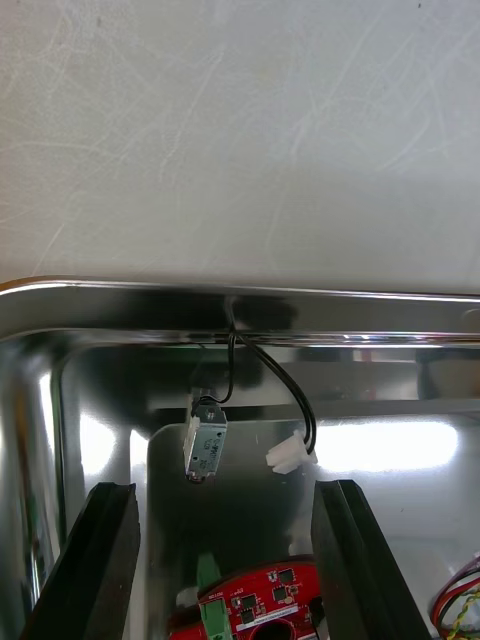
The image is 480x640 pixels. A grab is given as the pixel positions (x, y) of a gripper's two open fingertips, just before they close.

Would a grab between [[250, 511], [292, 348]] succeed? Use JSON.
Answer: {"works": false, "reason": "misses"}

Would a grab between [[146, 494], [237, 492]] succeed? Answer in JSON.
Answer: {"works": false, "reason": "misses"}

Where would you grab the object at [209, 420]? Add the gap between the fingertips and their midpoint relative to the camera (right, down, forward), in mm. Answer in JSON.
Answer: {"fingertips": [[152, 434], [248, 436]], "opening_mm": 34, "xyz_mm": [-10, 44, 136]}

